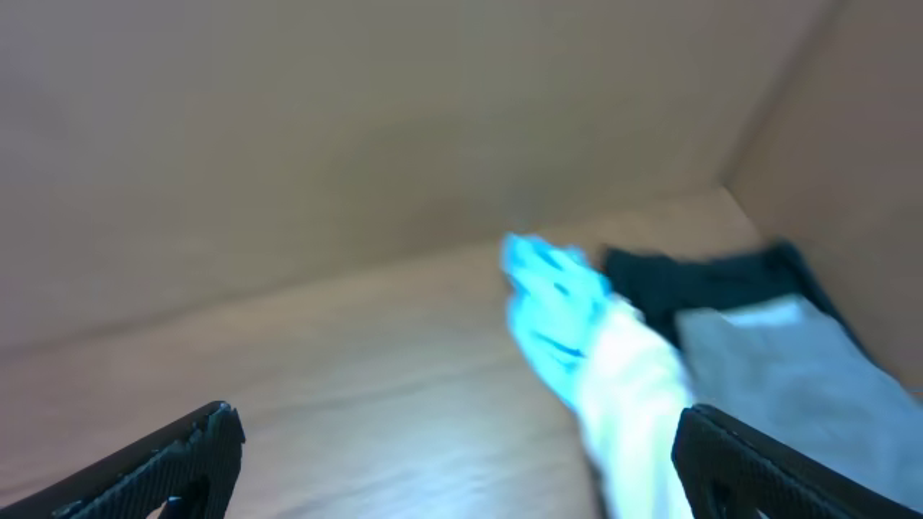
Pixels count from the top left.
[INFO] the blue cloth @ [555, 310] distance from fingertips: 0.419 meters
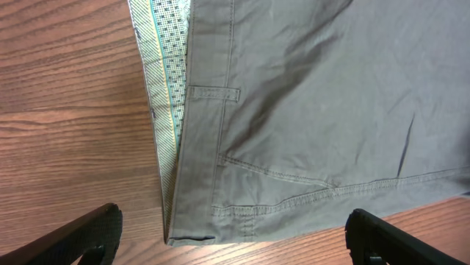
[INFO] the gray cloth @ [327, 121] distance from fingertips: 0.204 meters
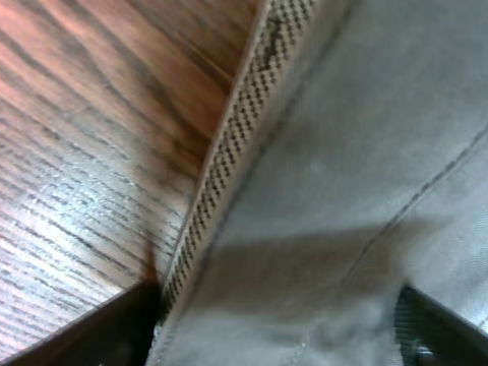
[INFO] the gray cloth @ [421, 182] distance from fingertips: 0.053 meters
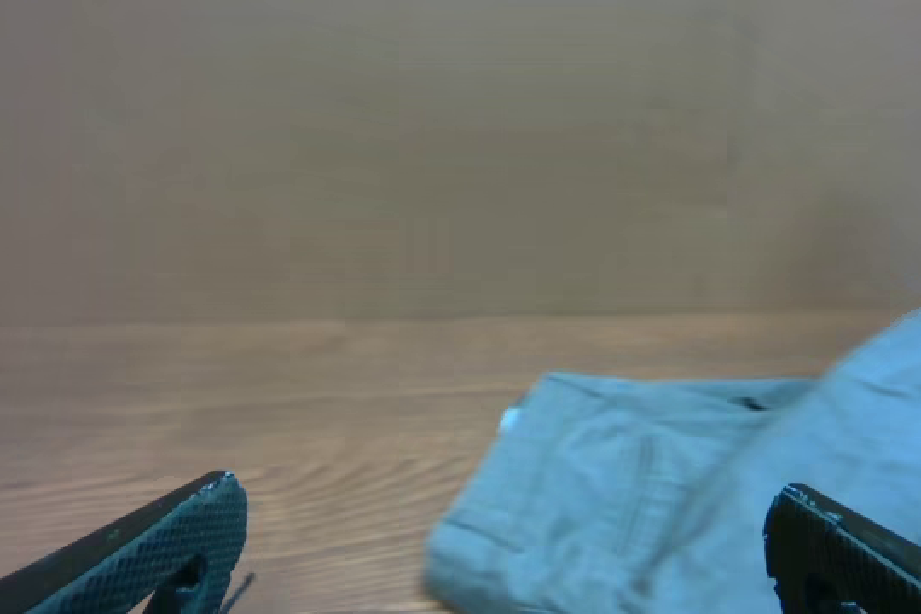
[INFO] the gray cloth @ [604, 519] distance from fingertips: 0.247 meters
